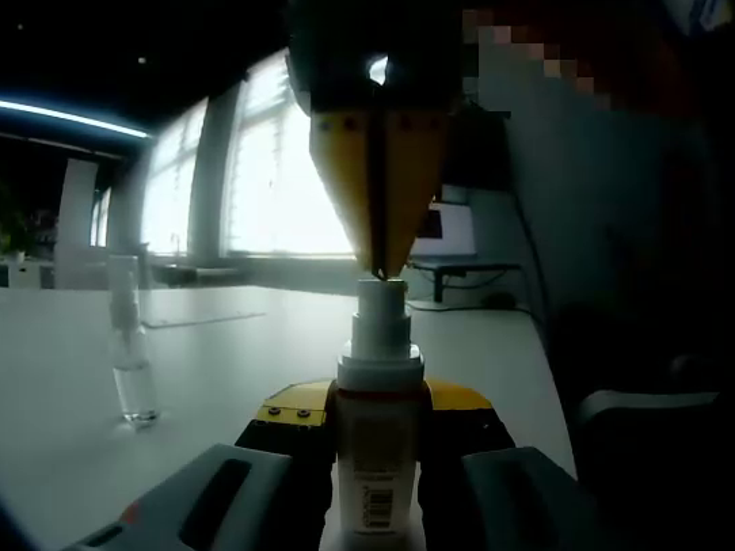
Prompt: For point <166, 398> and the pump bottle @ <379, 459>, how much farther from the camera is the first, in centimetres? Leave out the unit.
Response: 10.1

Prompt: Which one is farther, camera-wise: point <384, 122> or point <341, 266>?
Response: point <341, 266>

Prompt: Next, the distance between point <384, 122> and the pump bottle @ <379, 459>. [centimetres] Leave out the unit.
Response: 11.5

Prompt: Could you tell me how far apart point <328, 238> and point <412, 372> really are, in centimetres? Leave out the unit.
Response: 163.7

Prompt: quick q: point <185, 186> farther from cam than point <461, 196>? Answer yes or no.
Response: Yes

